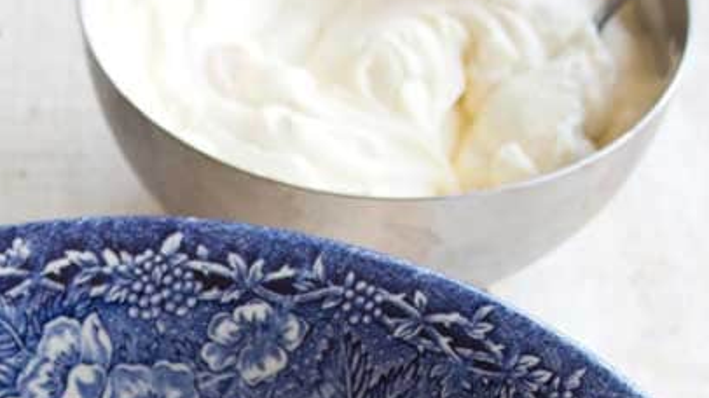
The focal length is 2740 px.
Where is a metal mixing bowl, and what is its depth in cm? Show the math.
Position in the image: (399, 220)
Edges: (89, 60), (671, 91)
Size in the image = sqrt((671 - 89)**2 + (91 - 60)**2) = 583 px
Actual size ~ 12.5 cm
Depth = focal length * actual size / size in the image = 2740 * 12.5 / 583 = 58.7 cm
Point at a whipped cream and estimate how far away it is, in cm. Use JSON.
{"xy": [372, 23], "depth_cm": 63.1}
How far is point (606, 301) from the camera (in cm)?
64.0
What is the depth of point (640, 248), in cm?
65.0
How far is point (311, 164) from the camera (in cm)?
59.6
